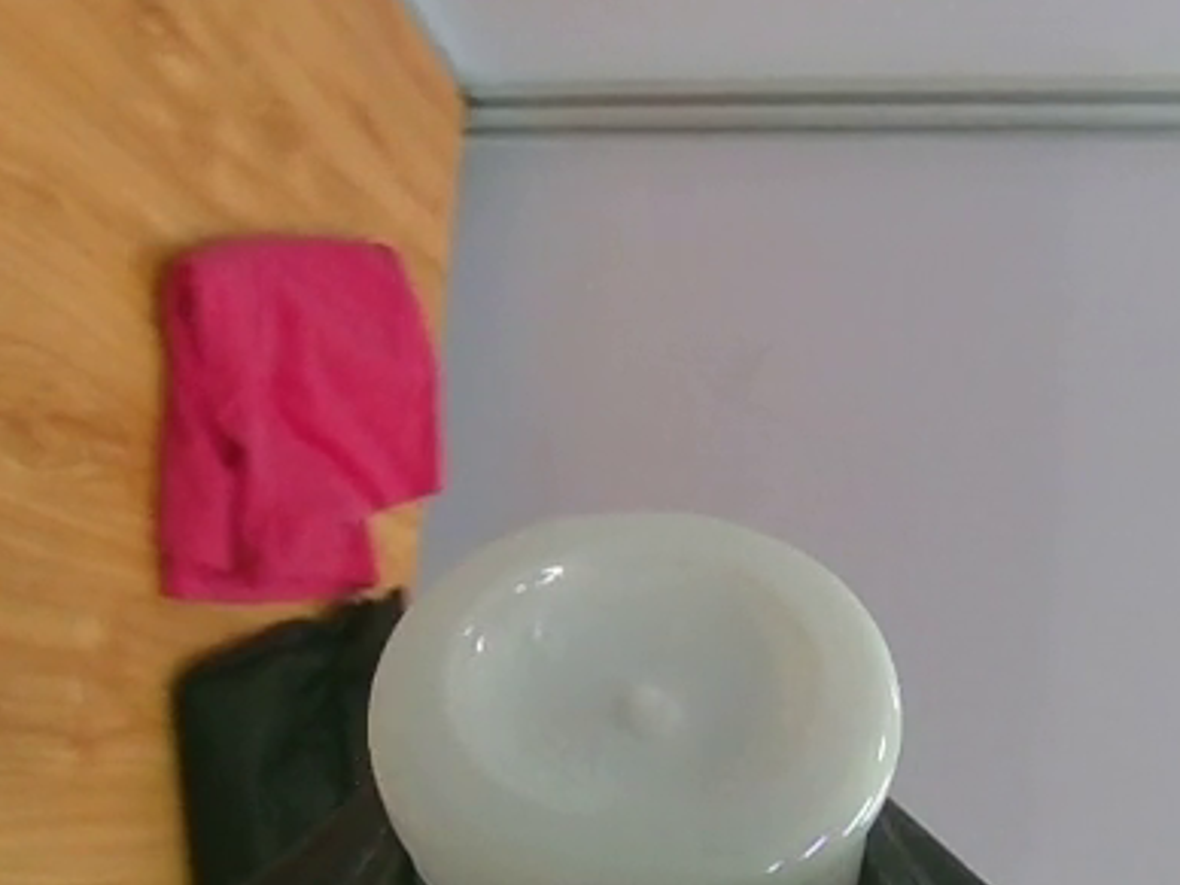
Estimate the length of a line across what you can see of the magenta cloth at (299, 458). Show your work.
Real span ≈ 18.2 cm
Endpoints: (299, 238), (299, 597)
Span in the image = 597 - 238 = 359 px
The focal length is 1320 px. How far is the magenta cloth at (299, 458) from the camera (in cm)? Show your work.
Distance from the camera = focal length · real span / span in the image = 1320 · 18.2 / 359 = 66.9 cm
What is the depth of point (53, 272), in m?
0.49
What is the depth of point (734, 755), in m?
0.11
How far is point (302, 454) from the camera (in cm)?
66.2
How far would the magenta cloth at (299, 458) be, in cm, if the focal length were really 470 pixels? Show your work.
Distance from the camera = focal length · real span / span in the image = 470 · 18.2 / 359 = 23.8 cm
